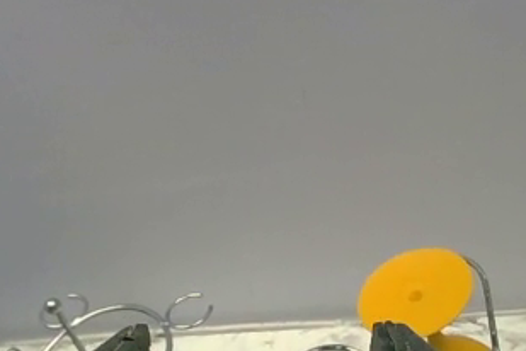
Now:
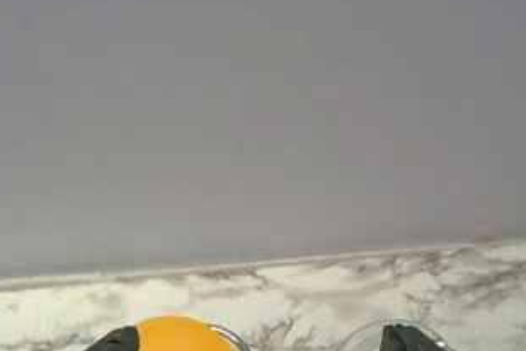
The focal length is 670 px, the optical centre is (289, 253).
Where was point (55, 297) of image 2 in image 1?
[303, 336]
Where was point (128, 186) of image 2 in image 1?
[370, 237]
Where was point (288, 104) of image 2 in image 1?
[506, 160]
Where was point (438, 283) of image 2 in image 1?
out of view
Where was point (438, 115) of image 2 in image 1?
out of view
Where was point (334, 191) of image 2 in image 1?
out of view
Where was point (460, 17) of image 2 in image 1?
out of view
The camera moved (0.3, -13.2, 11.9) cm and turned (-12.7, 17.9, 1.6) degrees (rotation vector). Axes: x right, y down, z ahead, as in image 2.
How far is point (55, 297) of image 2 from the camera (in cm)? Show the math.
In image 1: (303, 336)
Lens distortion: small
Without the rotation = (303, 336) rotated by (12.7, -17.9, -1.6) degrees = (88, 189)
Shift in y = 189 − 297 = -108 px
Pixels from centre = 189 − 253 = -64 px
Depth = (focal length × move down − pixels from centre × move ahead) ÷ shift = (670 × (-13.2) − (-64) × 11.9) ÷ (-108) = (-8844 − (-761.6)) ÷ (-108) = -8082.4 ÷ (-108) = 74.8 cm
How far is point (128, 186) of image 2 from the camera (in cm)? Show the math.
In image 1: (370, 237)
Lens distortion: small
Without the rotation = (370, 237) rotated by (12.7, -17.9, -1.6) degrees = (154, 83)
Shift in y = 83 − 186 = -103 px
Pixels from centre = 83 − 253 = -170 px
Depth = (focal length × move down − pixels from centre × move ahead) ÷ shift = (670 × (-13.2) − (-170) × 11.9) ÷ (-103) = (-8844 − (-2023)) ÷ (-103) = -6821 ÷ (-103) = 66.2 cm
